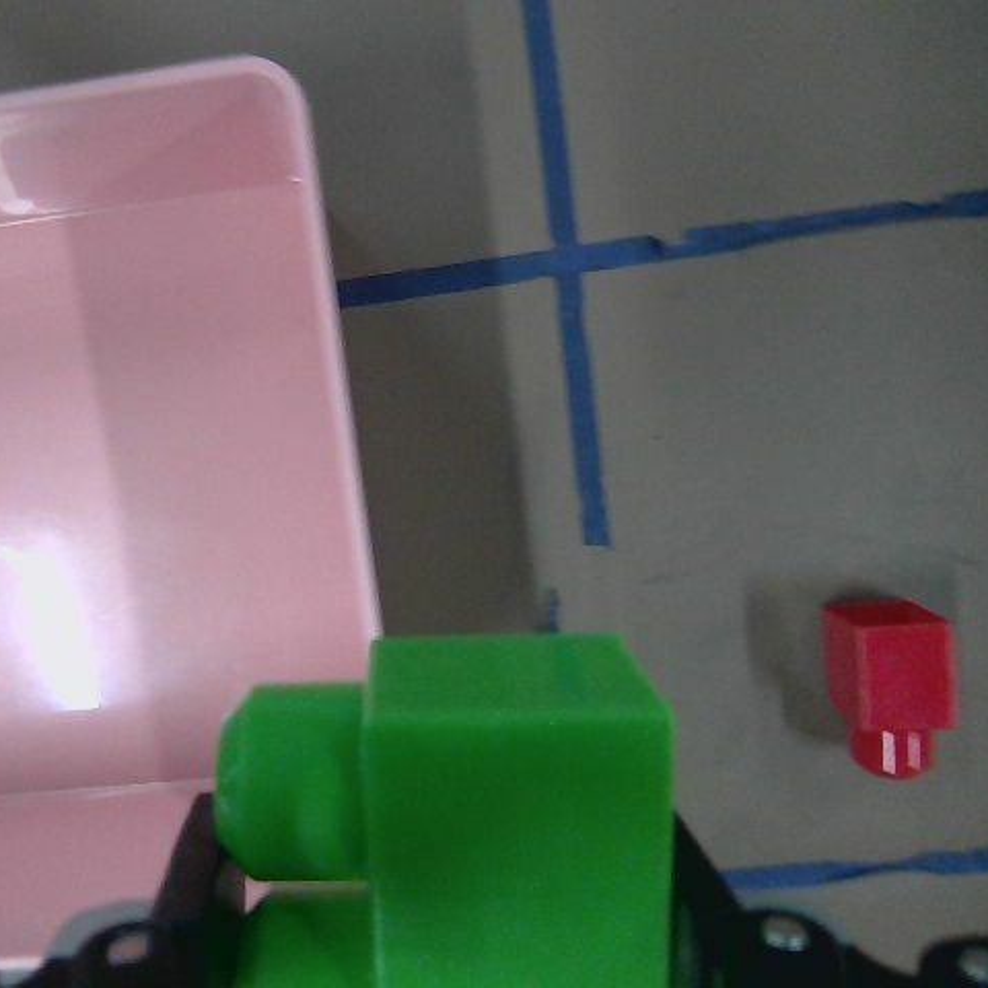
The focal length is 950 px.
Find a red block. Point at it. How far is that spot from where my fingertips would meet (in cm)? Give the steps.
Where the fingertips would meet: pixel (428, 845), depth ≈ 16.0 cm
Red block: pixel (890, 649), depth ≈ 32.1 cm
Ahead = object depth − fingertip depth = 32.1 − 16.0 = 16.1 cm
Right of the fingertips ≈ 16.7 cm
Down from the fingertips ≈ -0.5 cm
Total distance = √(ahead² + right² + down²) = √(16.1² + 16.7² + (-0.5)²) = 23.2 cm
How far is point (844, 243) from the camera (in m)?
0.335
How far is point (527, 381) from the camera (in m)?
0.349
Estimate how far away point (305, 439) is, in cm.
35.4
